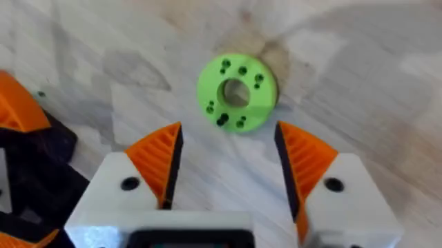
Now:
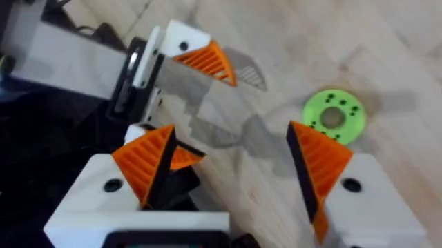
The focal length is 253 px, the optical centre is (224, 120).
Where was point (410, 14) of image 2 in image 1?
out of view
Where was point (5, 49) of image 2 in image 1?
out of view
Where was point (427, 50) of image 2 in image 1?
out of view
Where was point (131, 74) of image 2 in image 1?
out of view
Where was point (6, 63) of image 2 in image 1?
out of view
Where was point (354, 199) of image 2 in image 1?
on the gripper
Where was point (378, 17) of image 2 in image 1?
out of view
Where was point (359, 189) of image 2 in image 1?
on the gripper
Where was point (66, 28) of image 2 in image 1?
out of view
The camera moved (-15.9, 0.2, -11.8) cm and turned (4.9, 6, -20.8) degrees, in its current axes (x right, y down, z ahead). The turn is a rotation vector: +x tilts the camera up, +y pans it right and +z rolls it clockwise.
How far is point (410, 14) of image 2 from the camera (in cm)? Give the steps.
In image 1: out of view, so can't triangulate
Estimated depth ≈ 35.9 cm
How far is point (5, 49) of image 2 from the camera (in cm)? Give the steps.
In image 1: out of view, so can't triangulate
Estimated depth ≈ 20.6 cm
